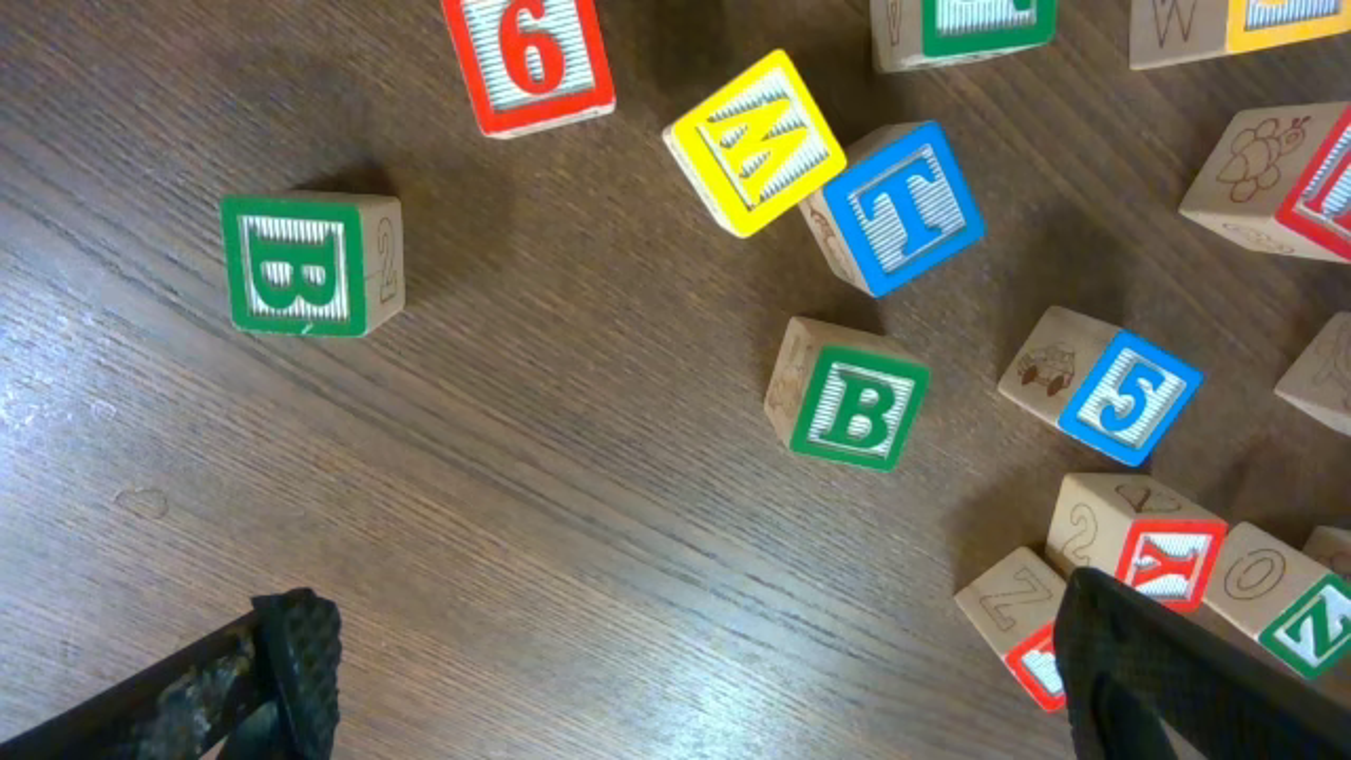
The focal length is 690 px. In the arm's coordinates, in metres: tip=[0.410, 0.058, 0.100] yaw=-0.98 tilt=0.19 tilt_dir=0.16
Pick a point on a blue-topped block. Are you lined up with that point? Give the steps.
Blue-topped block: at (893, 214)
Spot straight below the gripper: (643, 392)
Gap right in the picture ≈ 0.057 m
Gap up in the picture ≈ 0.053 m
Picture right, in the arm's axes = (cos(yaw), sin(yaw)) = (cos(-0.98), sin(-0.98)) = (0.557, -0.830)
Picture up, in the arm's axes = (-sin(yaw), cos(yaw)) = (0.830, 0.557)
Move = gap right × picture right + gap up × picture up = 0.057 × (0.557, -0.830) + 0.053 × (0.830, 0.557) = (0.076, -0.018) m
Goal = tip + move = (0.410, 0.058) + (0.076, -0.018) = (0.486, 0.040) m
Length of the move = √(0.076² + (-0.018)²) = 0.078 m
Lined up (within 0.02 m)? 0.078 ≥ 0.02, so no
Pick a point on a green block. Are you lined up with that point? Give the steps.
Green block: at (311, 241)
Spot straight below the gripper: (643, 392)
Gap right in the picture ≈ -0.074 m
Gap up in the picture ≈ 0.046 m
Picture right, in the arm's axes = (cos(yaw), sin(yaw)) = (cos(-0.98), sin(-0.98)) = (0.557, -0.830)
Picture up, in the arm's axes = (-sin(yaw), cos(yaw)) = (0.830, 0.557)
Move = gap right × picture right + gap up × picture up = -0.074 × (0.557, -0.830) + 0.046 × (0.830, 0.557) = (-0.003, 0.087) m
Goal = tip + move = (0.410, 0.058) + (-0.003, 0.087) = (0.407, 0.145) m
Length of the move = √((-0.003)² + 0.087²) = 0.087 m
Lined up (within 0.02 m)? 0.087 ≥ 0.02, so no
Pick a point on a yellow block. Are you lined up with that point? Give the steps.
Yellow block: at (756, 150)
Spot straight below the gripper: (643, 392)
Gap right in the picture ≈ 0.024 m
Gap up in the picture ≈ 0.067 m
Picture right, in the arm's axes = (cos(yaw), sin(yaw)) = (cos(-0.98), sin(-0.98)) = (0.557, -0.830)
Picture up, in the arm's axes = (-sin(yaw), cos(yaw)) = (0.830, 0.557)
Move = gap right × picture right + gap up × picture up = 0.024 × (0.557, -0.830) + 0.067 × (0.830, 0.557) = (0.069, 0.017) m
Goal = tip + move = (0.410, 0.058) + (0.069, 0.017) = (0.479, 0.075) m
Length of the move = √(0.069² + 0.017²) = 0.071 m
Lined up (within 0.02 m)? 0.071 ≥ 0.02, so no
